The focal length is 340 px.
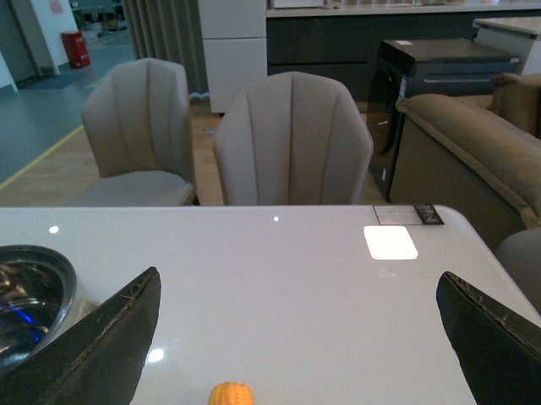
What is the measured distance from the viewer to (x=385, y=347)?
1.562 feet

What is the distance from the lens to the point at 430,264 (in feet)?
2.051

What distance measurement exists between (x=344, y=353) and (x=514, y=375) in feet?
1.418

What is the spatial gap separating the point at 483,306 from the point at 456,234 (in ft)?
2.312

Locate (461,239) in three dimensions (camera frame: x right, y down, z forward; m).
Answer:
(0.393, 0.067, 0.687)

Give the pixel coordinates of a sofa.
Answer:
(473, 143)

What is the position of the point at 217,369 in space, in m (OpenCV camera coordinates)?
(-0.071, 0.218, 0.446)

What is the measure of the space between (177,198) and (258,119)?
545 millimetres

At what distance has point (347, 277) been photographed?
598 mm

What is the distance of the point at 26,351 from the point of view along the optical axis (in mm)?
435

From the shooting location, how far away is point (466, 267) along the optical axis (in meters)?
0.615

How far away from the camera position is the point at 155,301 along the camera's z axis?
96 millimetres

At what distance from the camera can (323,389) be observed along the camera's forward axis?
424 mm

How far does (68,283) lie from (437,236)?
2.151ft

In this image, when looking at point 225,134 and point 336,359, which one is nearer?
point 336,359

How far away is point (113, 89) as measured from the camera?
1.310 m

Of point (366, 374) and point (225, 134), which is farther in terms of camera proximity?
point (225, 134)

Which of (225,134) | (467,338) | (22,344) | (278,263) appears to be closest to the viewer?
(467,338)
